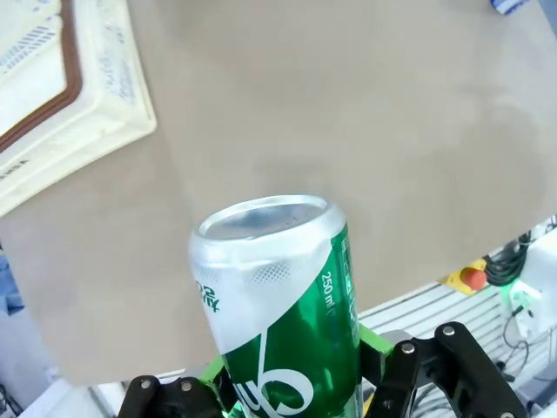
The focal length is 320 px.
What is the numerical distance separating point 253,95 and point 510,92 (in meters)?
0.446

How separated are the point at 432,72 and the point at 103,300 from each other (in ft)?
1.972

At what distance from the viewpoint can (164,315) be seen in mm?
423

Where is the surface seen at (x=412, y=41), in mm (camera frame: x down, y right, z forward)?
(-262, 209, 393)

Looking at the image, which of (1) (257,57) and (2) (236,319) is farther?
(1) (257,57)

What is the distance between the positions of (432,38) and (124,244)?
553 mm

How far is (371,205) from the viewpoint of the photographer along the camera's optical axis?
0.421 meters

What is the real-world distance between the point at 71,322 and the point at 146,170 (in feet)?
0.922

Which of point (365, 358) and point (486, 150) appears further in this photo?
point (486, 150)

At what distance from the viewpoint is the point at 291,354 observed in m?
0.090

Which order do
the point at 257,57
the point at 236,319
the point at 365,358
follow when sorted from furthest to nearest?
the point at 257,57
the point at 365,358
the point at 236,319

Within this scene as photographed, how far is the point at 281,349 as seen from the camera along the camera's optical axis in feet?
0.294

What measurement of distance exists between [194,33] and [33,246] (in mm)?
402

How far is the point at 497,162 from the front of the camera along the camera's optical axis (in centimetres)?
42.6

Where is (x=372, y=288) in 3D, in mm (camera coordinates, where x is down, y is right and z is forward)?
(106, 146, 437)

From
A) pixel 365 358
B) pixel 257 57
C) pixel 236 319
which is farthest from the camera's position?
pixel 257 57

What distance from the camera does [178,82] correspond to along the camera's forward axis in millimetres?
382

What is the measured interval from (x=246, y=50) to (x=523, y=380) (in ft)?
3.116

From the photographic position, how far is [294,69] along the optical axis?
1.280 feet

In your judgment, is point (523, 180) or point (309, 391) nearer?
point (309, 391)

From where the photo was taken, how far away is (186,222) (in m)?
0.408

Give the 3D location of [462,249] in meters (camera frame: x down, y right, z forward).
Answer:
(0.054, 0.303, 0.441)

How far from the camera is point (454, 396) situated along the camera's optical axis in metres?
0.086
